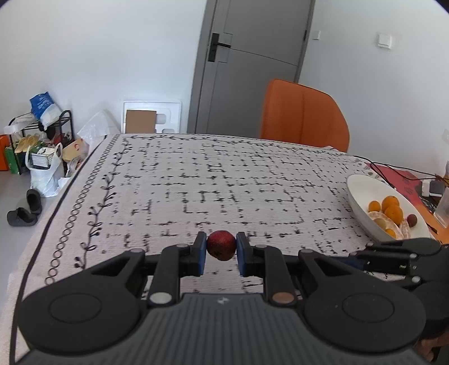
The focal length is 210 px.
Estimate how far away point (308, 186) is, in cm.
34.5
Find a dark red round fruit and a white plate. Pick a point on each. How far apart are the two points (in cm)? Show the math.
Dark red round fruit: at (222, 245), depth ≈ 13.3 cm
White plate: at (365, 189), depth ≈ 34.5 cm
Difference in the image plane ≈ 28.6 cm
Depth difference = 34.5 - 13.3 = 21.2 cm
Total distance = sqrt(difference in the image plane^2 + depth difference^2) = sqrt(28.6^2 + 21.2^2) = 35.6 cm
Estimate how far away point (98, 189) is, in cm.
25.0
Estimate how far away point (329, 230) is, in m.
0.261
